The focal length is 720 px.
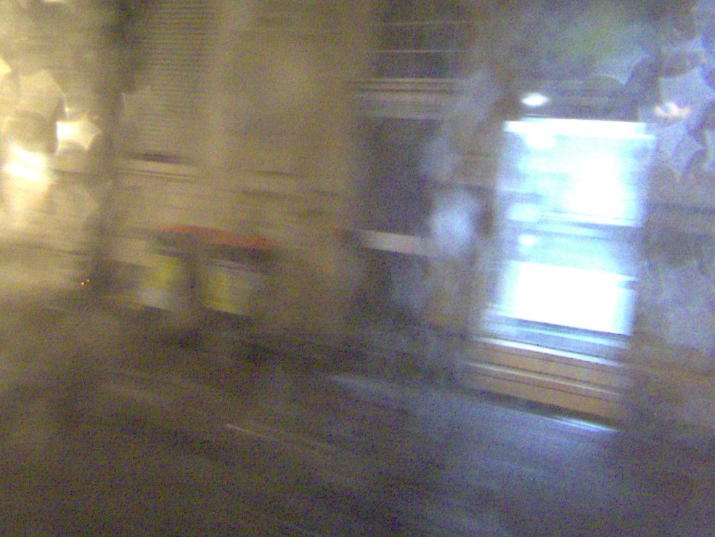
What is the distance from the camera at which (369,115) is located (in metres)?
7.27

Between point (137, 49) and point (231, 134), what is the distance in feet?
11.1

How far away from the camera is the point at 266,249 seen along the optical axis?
6333mm

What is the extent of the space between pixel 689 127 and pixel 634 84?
0.60m

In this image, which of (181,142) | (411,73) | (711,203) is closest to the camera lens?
(711,203)

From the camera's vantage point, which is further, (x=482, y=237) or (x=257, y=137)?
(x=257, y=137)

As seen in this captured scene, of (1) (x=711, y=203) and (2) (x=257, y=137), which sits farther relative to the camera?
(2) (x=257, y=137)

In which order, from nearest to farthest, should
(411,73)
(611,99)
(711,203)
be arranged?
1. (711,203)
2. (611,99)
3. (411,73)

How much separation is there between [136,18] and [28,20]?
16.8 feet

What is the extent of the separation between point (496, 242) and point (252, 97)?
2904 mm

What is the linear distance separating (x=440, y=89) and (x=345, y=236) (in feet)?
5.53

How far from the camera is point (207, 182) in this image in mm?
7607

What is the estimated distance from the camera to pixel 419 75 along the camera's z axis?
7.10 m

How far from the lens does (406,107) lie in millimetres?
7124

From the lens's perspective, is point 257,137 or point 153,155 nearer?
point 257,137

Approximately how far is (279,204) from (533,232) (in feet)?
8.16

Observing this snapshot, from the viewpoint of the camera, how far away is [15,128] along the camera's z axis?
835 centimetres

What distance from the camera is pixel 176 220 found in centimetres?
768

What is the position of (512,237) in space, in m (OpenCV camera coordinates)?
(1.41, -0.28, 6.82)

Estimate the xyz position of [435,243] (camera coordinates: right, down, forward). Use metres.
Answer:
(0.74, -0.24, 7.05)

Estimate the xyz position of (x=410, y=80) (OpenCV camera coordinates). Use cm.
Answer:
(51, -179, 710)

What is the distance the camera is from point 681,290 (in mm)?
6079

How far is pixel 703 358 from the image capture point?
235 inches
